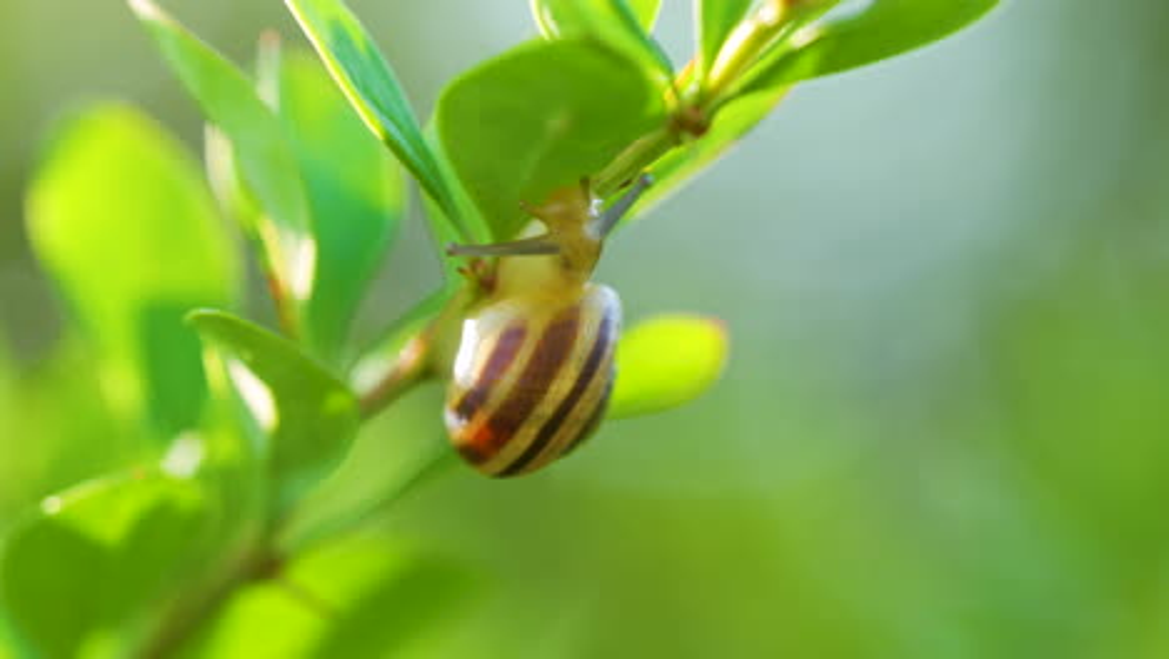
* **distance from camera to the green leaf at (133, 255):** 15.3 centimetres
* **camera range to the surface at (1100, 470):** 20.2 centimetres
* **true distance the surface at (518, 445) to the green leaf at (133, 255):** 3.3 centimetres
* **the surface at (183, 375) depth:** 14.5 centimetres
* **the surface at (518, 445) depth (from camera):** 14.0 centimetres
